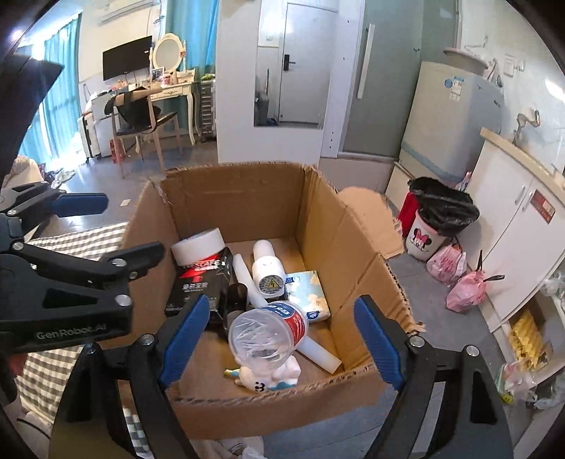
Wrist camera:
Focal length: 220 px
**Are the camera and the open cardboard box at (x=247, y=197) more than 400 millimeters apart?**
Nope.

**The white tape roll at (x=199, y=250) is how far from the camera?**
Around 289 millimeters.

**Is the white cylinder at (x=267, y=268) more than 600 millimeters from where the picture was taken?**
Nope.

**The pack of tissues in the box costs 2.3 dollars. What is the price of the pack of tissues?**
The pack of tissues costs 2.3 dollars.

**Find the distance between the white cylinder at (x=267, y=268) and the white tape roll at (x=199, y=250).**
Around 100 millimeters.

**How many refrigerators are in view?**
Just one.

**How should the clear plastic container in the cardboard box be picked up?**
Grip it gently around its sides so the thin plastic doesn't get crushed.

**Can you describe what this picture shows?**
A black gripper with blue pads is held over an open cardboard box of assorted small items, in a home with a kitchen counter on the right and a desk in the background.

